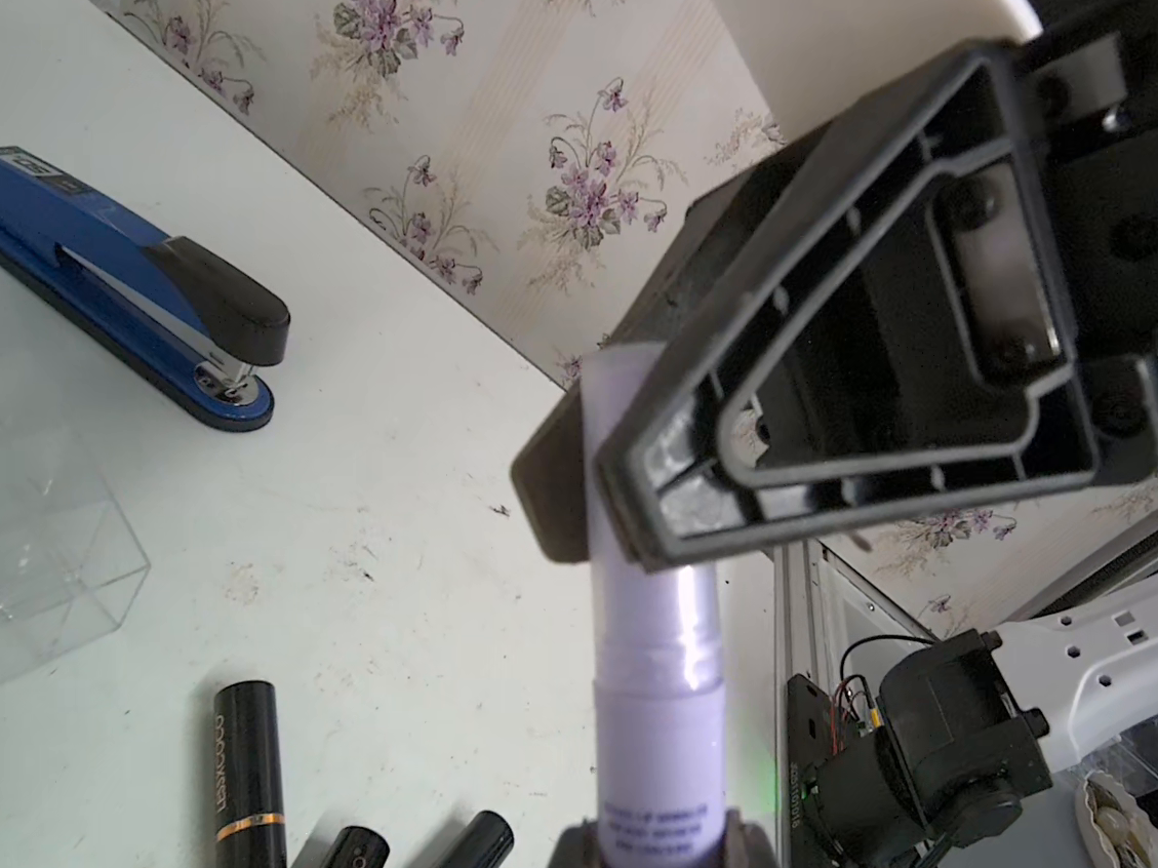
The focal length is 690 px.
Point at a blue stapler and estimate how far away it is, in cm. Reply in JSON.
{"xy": [192, 323], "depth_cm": 31.6}
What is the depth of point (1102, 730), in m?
0.35
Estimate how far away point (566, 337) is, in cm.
66.8
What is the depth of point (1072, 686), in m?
0.35
